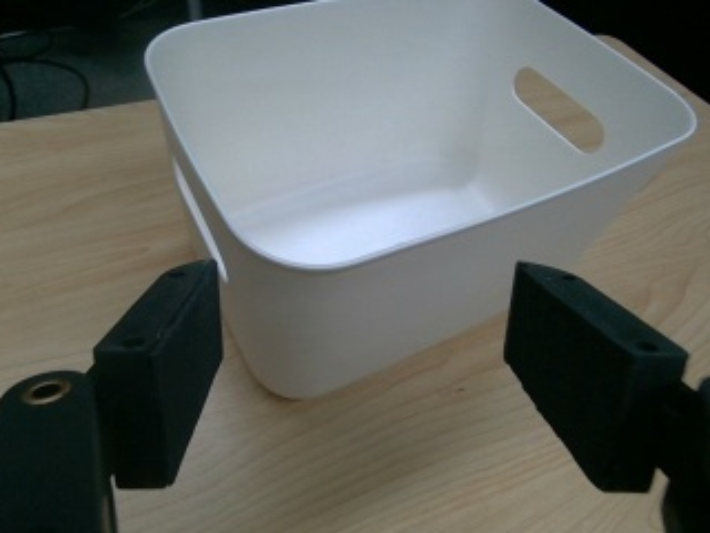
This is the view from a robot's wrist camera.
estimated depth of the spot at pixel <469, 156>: 16.4 inches
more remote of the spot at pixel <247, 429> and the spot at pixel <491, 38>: the spot at pixel <491, 38>
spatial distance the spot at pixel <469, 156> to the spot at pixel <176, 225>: 9.8 inches
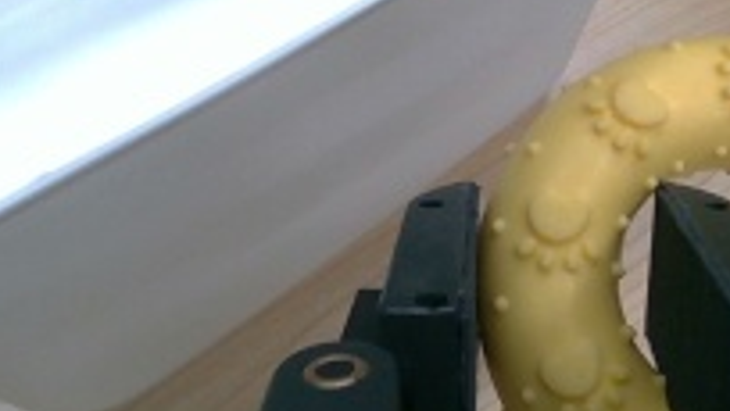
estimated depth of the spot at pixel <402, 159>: 9.9 inches
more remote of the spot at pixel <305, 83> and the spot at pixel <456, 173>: the spot at pixel <456, 173>
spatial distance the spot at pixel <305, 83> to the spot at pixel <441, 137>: 4.0 inches
